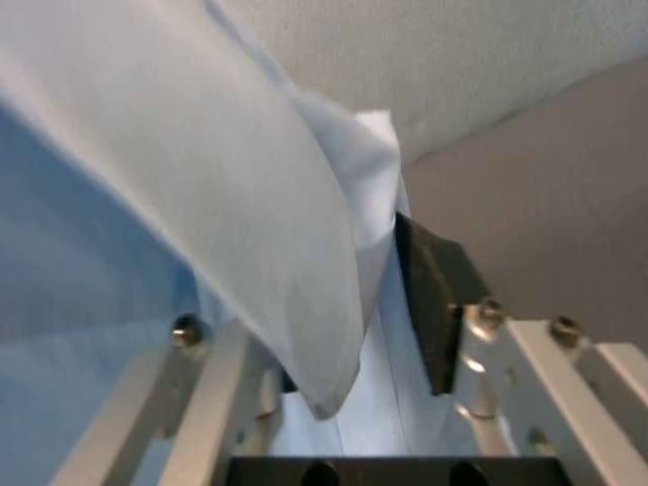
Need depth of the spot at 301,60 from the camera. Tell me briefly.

Roughly 356 mm from the viewpoint.

